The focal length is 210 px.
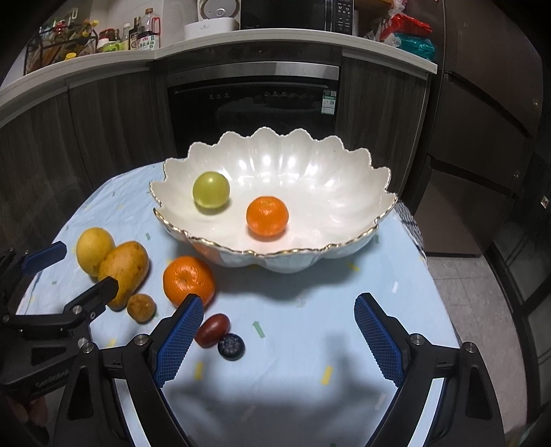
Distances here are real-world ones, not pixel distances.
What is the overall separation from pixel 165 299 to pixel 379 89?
77.2cm

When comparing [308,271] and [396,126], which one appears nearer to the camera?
[308,271]

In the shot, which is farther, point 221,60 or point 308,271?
point 221,60

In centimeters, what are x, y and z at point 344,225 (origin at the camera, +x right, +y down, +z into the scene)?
(7.6, -1.3, 23.8)

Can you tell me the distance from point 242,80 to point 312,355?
722 mm

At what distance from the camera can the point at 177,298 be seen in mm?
152

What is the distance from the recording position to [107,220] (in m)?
0.253

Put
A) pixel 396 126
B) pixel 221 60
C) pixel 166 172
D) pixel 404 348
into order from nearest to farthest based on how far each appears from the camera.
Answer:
pixel 404 348 → pixel 166 172 → pixel 221 60 → pixel 396 126

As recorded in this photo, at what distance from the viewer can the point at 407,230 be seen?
249 mm

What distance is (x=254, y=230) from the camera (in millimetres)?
219

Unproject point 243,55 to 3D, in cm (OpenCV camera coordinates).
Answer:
(-10.9, -56.4, 47.5)

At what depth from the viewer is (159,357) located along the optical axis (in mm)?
61

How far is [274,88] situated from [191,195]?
520mm

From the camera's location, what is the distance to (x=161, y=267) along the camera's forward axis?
20.4cm

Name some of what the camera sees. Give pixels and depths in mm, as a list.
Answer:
- light blue cloth (310, 344): 150 mm
- red date (212, 330): 146 mm
- white scalloped bowl (344, 192): 281 mm
- small orange (267, 216): 210 mm
- brown round fruit (141, 307): 149 mm
- mango (124, 271): 162 mm

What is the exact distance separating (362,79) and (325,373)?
2.435 ft

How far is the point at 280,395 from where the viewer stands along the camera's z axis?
0.120 meters

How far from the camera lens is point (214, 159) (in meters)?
0.305
